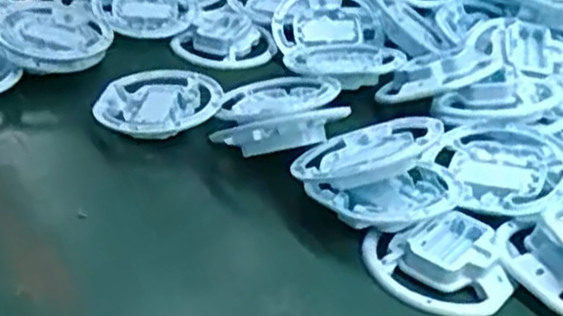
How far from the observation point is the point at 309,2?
835 mm

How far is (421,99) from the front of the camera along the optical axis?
27.05 inches

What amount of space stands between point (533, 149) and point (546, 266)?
0.458ft

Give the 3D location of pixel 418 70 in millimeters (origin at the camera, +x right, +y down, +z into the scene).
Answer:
(116, -74, 700)

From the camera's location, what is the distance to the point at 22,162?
600 millimetres

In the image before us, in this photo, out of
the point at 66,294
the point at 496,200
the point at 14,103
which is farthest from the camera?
the point at 14,103

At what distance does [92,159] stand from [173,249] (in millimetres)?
121

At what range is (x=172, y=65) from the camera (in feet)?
2.44

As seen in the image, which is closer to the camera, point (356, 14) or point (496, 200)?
point (496, 200)

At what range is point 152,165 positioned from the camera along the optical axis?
610 millimetres

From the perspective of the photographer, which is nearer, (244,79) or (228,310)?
(228,310)

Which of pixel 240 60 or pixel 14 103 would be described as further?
pixel 240 60

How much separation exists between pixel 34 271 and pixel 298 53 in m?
0.38

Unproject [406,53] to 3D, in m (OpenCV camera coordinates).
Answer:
(0.114, -0.095, 0.748)

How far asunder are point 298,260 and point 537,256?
153 mm

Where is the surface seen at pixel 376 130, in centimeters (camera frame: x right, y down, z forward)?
(7.1, -2.0, 61.3)

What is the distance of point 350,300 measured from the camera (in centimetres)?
49.2

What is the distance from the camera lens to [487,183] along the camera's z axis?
607 mm

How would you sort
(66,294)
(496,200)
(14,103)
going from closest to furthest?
1. (66,294)
2. (496,200)
3. (14,103)

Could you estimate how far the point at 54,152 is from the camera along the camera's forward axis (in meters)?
0.61

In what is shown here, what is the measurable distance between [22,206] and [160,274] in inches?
4.86

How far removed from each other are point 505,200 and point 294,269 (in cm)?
17.0

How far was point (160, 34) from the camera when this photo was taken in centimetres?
82.5
